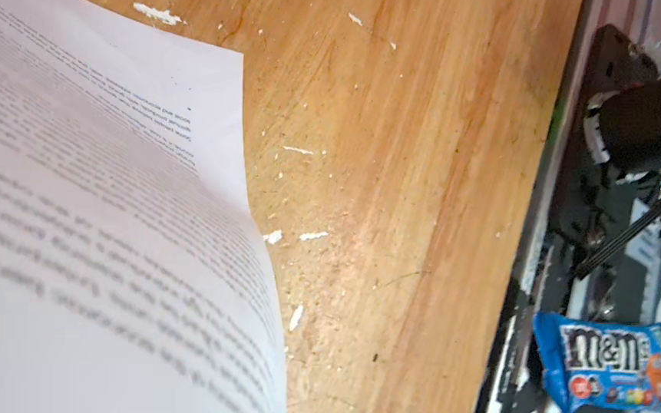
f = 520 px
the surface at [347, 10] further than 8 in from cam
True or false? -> True.
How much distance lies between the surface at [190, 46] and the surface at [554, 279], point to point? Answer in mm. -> 309 mm.
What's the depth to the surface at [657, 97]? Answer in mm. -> 408 mm.
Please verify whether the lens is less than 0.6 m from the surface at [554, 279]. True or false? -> True.
